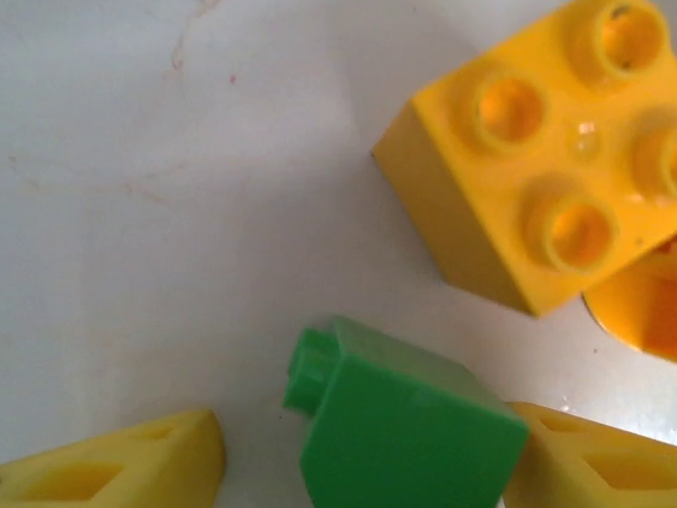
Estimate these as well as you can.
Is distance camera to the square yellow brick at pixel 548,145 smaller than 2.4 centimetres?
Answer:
No.
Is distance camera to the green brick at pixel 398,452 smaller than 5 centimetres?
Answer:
No.
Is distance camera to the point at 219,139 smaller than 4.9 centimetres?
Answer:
No.
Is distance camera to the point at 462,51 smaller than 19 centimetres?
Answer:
Yes.
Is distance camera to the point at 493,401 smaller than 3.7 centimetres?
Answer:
No.
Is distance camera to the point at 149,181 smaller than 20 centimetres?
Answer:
Yes.
